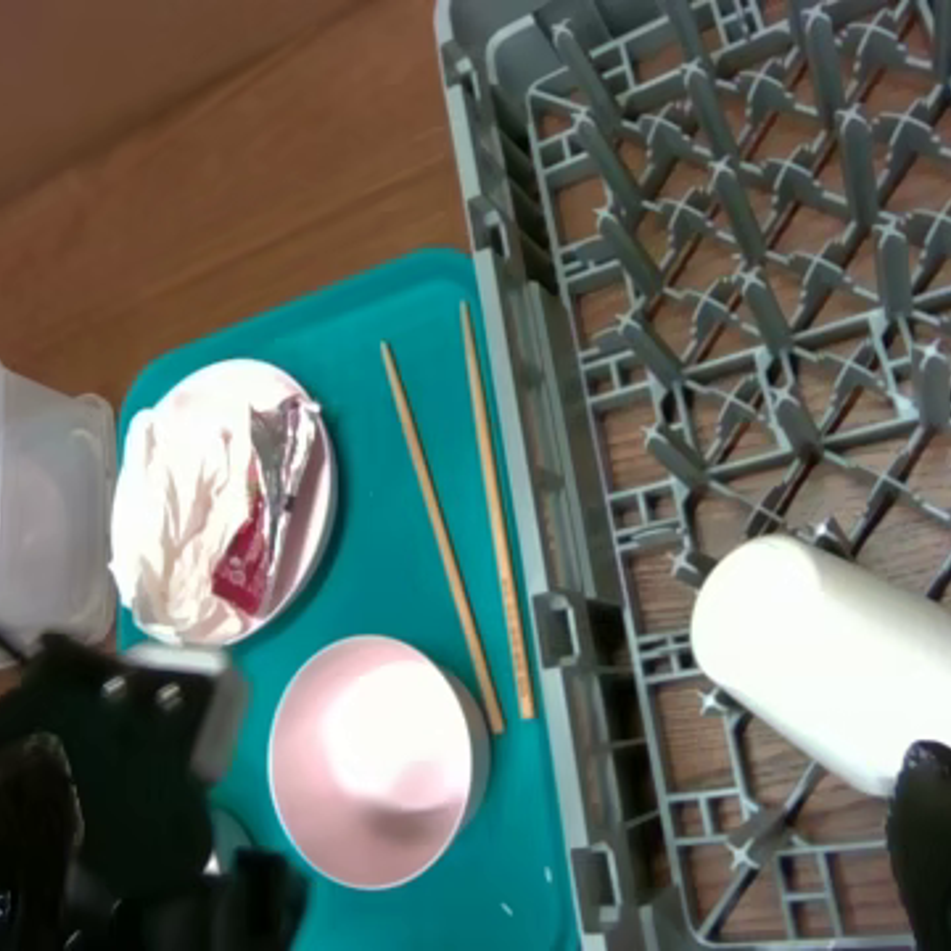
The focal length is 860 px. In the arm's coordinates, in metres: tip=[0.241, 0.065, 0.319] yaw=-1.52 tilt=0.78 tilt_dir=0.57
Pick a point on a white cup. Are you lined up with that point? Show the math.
White cup: at (846, 659)
Where the gripper would land if lowered straight down: (773, 713)
Offset right in the picture ≈ 0.025 m
Offset up in the picture ≈ 0.018 m
Picture right, in the arm's axes = (cos(yaw), sin(yaw)) = (cos(-1.52), sin(-1.52)) = (0.051, -0.999)
Picture up, in the arm's axes = (-sin(yaw), cos(yaw)) = (0.999, 0.051)
Move = offset right * picture right + offset up * picture up = 0.025 * (0.051, -0.999) + 0.018 * (0.999, 0.051) = (0.019, -0.024) m
Goal = tip + move = (0.241, 0.065) + (0.019, -0.024) = (0.260, 0.041) m
Distance to move = sqrt(0.019^2 + (-0.024)^2) = 0.031 m
Lined up (within 0.02 m)? 0.031 >= 0.02, so no
